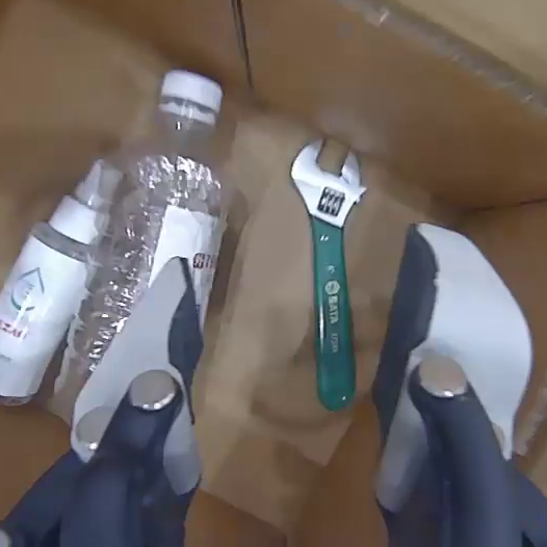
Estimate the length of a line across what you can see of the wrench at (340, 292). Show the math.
Real span ≈ 15.0 cm
Opposite edges: (322, 139), (354, 399)
Span in pixels = √((354 - 322)² + (399 - 139)²) = 262 px
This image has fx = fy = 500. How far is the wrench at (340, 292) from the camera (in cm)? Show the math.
Depth = focal length · real span / span in pixels = 500 · 15.0 / 262 = 28.6 cm
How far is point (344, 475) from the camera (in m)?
0.264
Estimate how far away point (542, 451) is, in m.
0.145
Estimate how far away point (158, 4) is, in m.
0.209
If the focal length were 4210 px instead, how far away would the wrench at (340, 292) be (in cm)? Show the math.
Depth = focal length · real span / span in pixels = 4210 · 15.0 / 262 = 241.0 cm
